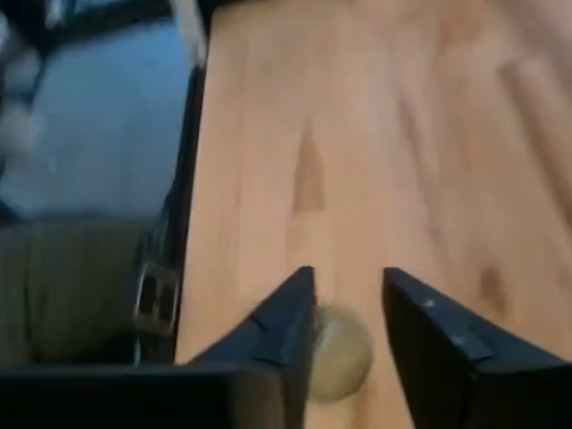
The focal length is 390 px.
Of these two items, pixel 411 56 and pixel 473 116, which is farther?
pixel 411 56

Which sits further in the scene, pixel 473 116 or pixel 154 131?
pixel 154 131

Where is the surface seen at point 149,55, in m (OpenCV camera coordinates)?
(-0.180, -0.212, 0.527)

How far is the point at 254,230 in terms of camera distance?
13.78 inches

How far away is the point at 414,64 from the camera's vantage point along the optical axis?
391 millimetres

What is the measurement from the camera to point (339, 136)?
1.225 ft

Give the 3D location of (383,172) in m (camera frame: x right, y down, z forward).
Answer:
(0.088, -0.038, 0.340)

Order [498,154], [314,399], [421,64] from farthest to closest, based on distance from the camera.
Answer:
[421,64] > [498,154] > [314,399]

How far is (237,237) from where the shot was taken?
351 mm

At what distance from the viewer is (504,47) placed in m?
0.368

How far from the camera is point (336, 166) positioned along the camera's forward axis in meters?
0.357

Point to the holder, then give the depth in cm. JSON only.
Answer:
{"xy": [335, 356], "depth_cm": 27.7}

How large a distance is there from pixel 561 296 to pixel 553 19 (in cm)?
29.1

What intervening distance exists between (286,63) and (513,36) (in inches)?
9.51

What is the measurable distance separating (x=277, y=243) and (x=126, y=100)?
299mm

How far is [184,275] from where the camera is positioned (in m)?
0.348

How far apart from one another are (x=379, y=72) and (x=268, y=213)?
0.635ft

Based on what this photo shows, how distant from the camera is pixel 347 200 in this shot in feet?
1.104
